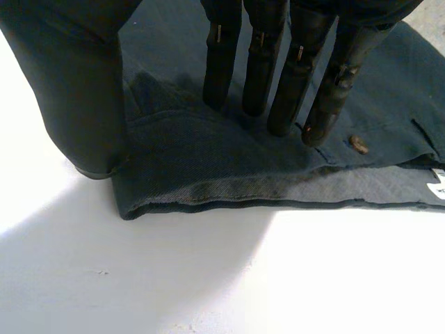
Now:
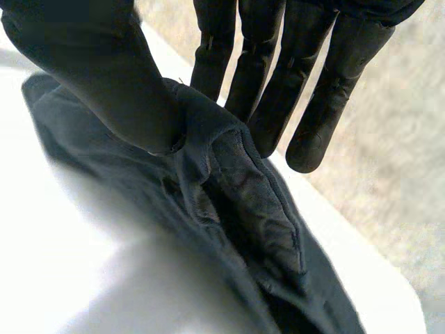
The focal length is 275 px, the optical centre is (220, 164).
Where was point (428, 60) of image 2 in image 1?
out of view
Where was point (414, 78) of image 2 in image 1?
out of view
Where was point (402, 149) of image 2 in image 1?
out of view
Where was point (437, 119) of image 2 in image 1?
out of view
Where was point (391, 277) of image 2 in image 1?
out of view
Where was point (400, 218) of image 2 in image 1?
out of view
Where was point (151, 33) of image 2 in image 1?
out of view
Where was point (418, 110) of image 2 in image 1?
out of view
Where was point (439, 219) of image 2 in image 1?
out of view
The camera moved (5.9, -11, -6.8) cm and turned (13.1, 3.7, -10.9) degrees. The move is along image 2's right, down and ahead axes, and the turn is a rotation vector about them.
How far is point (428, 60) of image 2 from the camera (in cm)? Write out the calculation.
Same point in image 1: out of view, so can't triangulate
Estimated depth ≈ 56.1 cm
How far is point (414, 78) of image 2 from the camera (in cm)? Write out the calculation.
Same point in image 1: out of view, so can't triangulate
Estimated depth ≈ 57.7 cm
